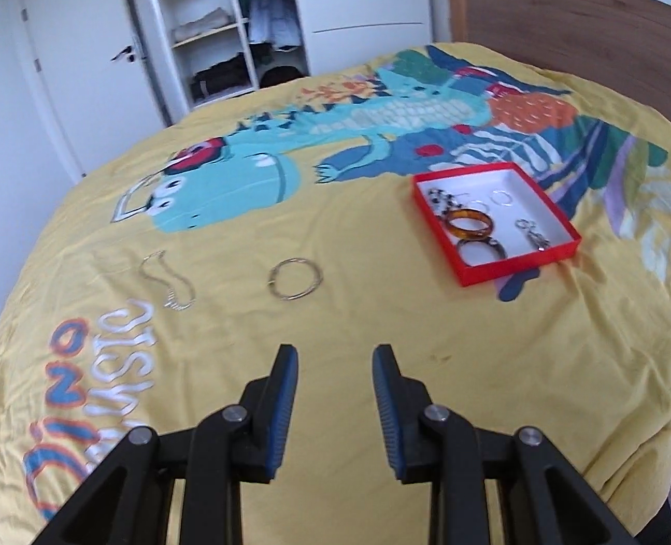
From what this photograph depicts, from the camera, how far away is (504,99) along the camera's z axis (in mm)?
687

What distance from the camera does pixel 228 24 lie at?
1.164m

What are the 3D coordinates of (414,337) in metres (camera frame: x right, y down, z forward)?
(0.086, 0.072, 0.338)

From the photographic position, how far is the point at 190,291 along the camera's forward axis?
1.433 ft

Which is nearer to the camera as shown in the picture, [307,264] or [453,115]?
[307,264]

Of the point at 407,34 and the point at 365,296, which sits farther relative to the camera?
the point at 407,34

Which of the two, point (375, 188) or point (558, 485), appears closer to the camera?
point (558, 485)

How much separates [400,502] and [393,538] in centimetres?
3.5

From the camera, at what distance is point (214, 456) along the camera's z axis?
61 millimetres

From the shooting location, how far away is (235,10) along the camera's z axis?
1.101 m

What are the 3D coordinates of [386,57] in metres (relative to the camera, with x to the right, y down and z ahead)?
(0.209, -0.877, 1.071)

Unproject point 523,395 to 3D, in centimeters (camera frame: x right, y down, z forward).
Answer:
(19.1, 12.5, 26.6)

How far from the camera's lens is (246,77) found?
4.620ft

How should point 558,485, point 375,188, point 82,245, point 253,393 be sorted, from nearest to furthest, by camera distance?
1. point 558,485
2. point 253,393
3. point 375,188
4. point 82,245

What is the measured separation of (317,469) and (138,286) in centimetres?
40.0

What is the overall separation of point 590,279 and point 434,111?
24.01 inches

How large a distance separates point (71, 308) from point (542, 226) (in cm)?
82.8

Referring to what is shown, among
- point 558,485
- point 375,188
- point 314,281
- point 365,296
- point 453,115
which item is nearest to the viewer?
point 558,485

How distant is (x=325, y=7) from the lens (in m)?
1.159

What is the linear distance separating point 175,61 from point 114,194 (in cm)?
91.2

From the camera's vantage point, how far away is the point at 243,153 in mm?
715

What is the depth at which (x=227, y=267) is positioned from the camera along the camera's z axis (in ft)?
1.500

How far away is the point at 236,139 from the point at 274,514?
32.57 inches
